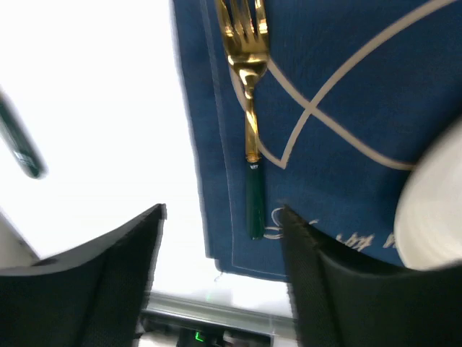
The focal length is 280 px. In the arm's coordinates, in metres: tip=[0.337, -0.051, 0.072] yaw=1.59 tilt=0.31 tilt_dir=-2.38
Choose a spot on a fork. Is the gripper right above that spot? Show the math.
Fork: pixel (246, 46)
Where the gripper would land: (240, 150)
Offset right in the image ≈ 0.002 m
Offset up in the image ≈ 0.068 m
Image right, in the arm's axes = (cos(yaw), sin(yaw)) = (cos(1.59), sin(1.59)) = (-0.019, 1.000)
Image up, in the arm's axes = (-sin(yaw), cos(yaw)) = (-1.000, -0.019)
Move = offset right × image right + offset up × image up = 0.002 × (-0.019, 1.000) + 0.068 × (-1.000, -0.019) = (-0.068, 0.001) m
New position = tip + move = (0.337, -0.051) + (-0.068, 0.001) = (0.269, -0.050) m
Distance to move = √((-0.068)² + 0.001²) = 0.068 m
Lined up (within 0.02 m)? 0.068 ≥ 0.02, so no
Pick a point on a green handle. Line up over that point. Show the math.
Green handle: pixel (254, 184)
Where the gripper would land: (240, 150)
Offset right in the image ≈ 0.011 m
Offset up in the image ≈ -0.027 m
Image right, in the arm's axes = (cos(yaw), sin(yaw)) = (cos(1.59), sin(1.59)) = (-0.019, 1.000)
Image up, in the arm's axes = (-sin(yaw), cos(yaw)) = (-1.000, -0.019)
Move = offset right × image right + offset up × image up = 0.011 × (-0.019, 1.000) + (-0.027) × (-1.000, -0.019) = (0.027, 0.012) m
New position = tip + move = (0.337, -0.051) + (0.027, 0.012) = (0.364, -0.039) m
Distance to move = √(0.027² + 0.012²) = 0.030 m
Lined up already (within 0.02 m)? 0.030 ≥ 0.02, so no
